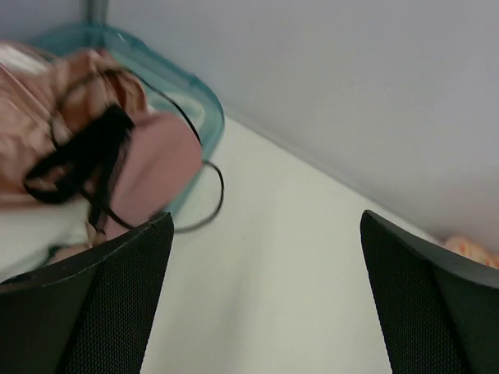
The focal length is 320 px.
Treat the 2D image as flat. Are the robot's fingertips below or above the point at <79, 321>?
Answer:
The robot's fingertips appear above the point at <79, 321> in the 2D image.
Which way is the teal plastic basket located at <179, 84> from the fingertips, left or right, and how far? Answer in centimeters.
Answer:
13.2 cm to the left, roughly.
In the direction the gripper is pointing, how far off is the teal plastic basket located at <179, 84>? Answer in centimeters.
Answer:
34.2 cm along the approach axis.
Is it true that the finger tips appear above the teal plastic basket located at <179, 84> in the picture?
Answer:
No.
